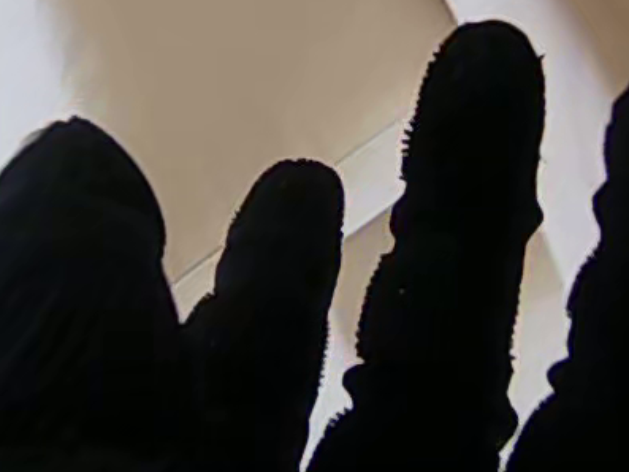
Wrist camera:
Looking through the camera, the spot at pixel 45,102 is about 496 millimetres away.
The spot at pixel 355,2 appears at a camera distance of 473 millimetres.
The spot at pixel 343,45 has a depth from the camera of 468 millimetres.
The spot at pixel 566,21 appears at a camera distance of 447 millimetres.
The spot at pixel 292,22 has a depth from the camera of 470 millimetres.
